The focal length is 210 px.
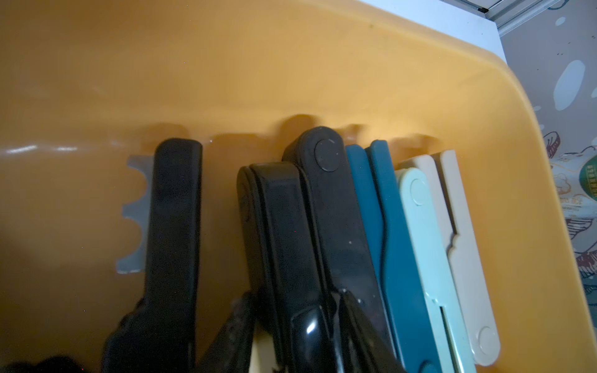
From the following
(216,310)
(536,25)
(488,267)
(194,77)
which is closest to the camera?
(194,77)

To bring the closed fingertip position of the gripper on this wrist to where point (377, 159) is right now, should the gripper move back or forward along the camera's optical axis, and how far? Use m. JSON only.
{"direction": "forward", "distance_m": 0.028}

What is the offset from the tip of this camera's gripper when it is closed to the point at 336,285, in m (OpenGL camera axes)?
(0.018, 0.006, -0.001)

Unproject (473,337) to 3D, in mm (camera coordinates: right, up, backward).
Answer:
(118, -97, -140)

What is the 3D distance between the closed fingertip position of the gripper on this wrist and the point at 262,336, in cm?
1.9

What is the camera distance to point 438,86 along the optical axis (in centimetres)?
12.0

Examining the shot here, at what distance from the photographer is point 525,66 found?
0.359m

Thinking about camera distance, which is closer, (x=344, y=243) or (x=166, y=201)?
(x=166, y=201)

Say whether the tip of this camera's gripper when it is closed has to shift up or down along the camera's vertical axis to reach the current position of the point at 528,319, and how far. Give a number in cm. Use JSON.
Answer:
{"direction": "down", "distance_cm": 3.7}

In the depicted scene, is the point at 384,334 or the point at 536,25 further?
the point at 536,25

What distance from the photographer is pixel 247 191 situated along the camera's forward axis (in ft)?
0.293

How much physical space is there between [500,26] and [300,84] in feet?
1.656

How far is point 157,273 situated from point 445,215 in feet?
0.562

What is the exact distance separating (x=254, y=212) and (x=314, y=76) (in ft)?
0.190

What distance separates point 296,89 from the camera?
0.092 m

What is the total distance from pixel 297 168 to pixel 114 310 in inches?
3.53

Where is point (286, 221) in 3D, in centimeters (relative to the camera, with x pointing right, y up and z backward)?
(-0.4, -1.5, -8.6)

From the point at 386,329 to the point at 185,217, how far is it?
107 mm

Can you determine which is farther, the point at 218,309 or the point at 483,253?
the point at 483,253

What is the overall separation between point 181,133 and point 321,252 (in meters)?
0.081

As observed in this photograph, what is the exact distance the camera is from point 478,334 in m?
0.141

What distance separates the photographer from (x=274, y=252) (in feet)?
0.267

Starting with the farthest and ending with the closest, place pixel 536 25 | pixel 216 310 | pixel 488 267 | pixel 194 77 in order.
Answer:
pixel 536 25, pixel 488 267, pixel 216 310, pixel 194 77

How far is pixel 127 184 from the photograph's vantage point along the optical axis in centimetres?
8.8

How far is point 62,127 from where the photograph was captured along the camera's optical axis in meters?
0.075

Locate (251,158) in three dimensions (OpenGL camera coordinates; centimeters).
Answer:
(-2.5, 1.2, -11.3)

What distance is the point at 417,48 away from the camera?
0.088 m
